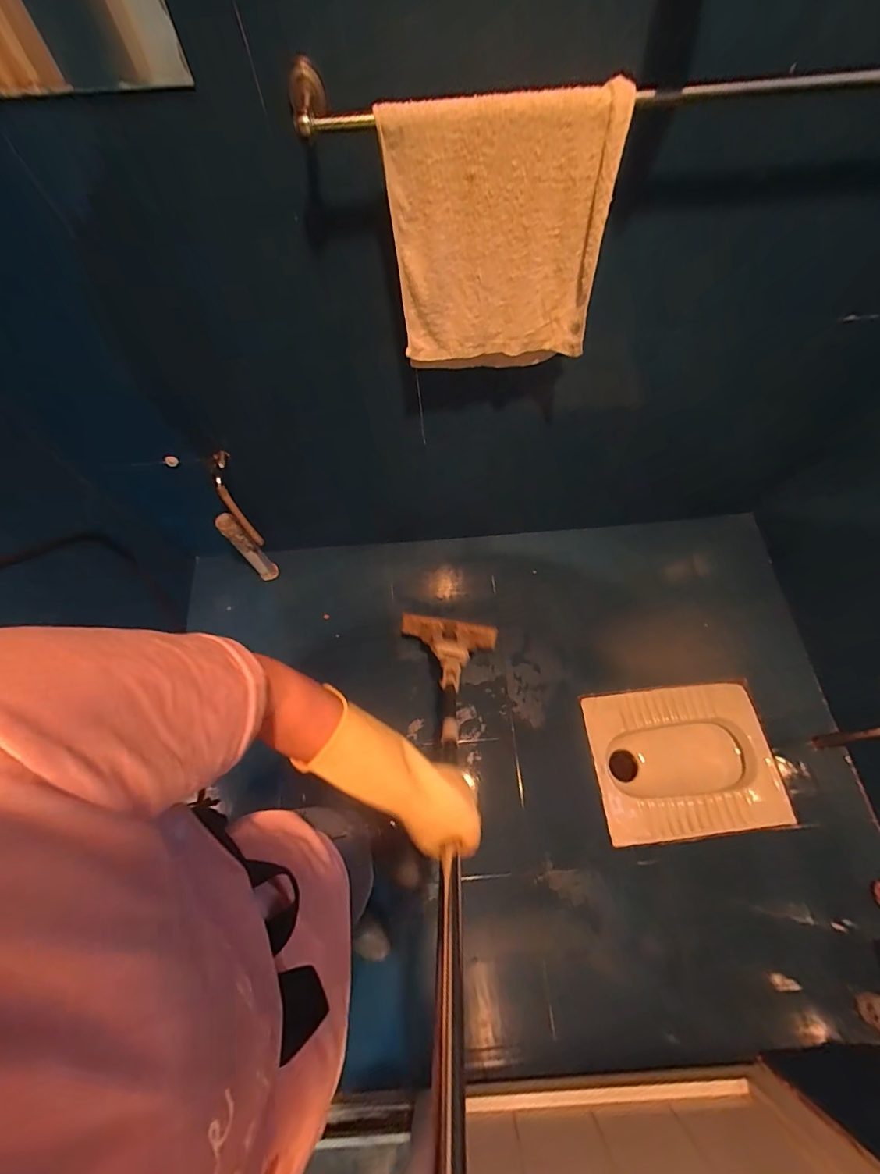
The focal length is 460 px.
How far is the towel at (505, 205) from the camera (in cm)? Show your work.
Endpoints: (503, 93), (503, 368)
Physical size ≈ 39.5 cm
Apparent size = 368 - 93 = 275 px
Depth = focal length × physical size / apparent size = 460 × 39.5 / 275 = 66.1 cm
